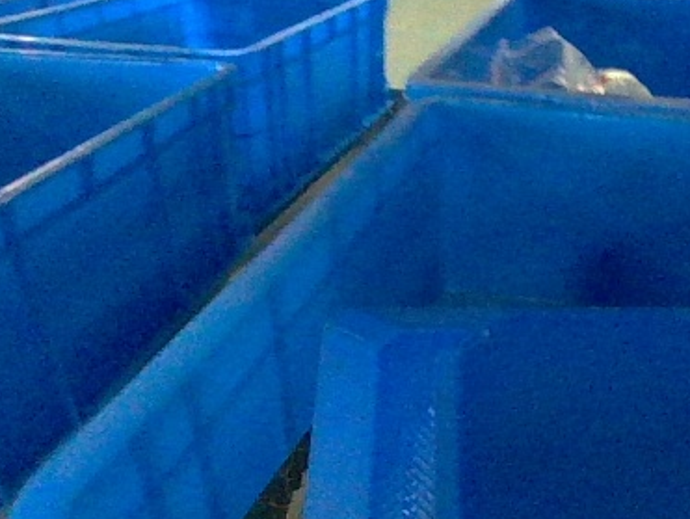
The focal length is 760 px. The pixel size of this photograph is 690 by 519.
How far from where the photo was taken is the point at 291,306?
340 millimetres

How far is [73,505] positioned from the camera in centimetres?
21.5

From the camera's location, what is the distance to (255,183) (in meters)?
0.723

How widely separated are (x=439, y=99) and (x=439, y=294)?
153 millimetres

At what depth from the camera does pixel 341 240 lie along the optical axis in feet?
1.282

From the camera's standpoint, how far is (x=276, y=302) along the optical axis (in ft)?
1.069

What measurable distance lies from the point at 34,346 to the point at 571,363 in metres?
0.421

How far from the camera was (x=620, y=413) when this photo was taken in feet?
0.214

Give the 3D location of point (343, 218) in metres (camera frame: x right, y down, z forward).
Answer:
(0.000, -0.021, 0.391)

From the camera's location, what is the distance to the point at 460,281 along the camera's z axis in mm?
589

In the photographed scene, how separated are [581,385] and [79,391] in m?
0.454

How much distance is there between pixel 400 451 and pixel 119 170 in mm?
466

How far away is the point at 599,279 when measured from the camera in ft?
1.792

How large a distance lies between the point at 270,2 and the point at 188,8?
0.119m

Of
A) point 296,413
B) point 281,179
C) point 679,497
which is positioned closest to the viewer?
point 679,497

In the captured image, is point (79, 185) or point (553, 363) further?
point (79, 185)

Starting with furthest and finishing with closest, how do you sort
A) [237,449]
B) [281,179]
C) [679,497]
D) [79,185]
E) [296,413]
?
1. [281,179]
2. [79,185]
3. [296,413]
4. [237,449]
5. [679,497]

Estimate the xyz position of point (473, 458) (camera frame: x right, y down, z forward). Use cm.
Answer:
(1.1, 1.7, 6.3)

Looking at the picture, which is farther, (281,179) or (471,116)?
(281,179)

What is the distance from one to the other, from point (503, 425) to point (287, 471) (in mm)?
24

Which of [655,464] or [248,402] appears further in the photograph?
[248,402]

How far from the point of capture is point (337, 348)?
0.073 meters

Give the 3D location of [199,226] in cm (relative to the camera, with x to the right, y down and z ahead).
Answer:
(-11.0, -2.6, 60.5)
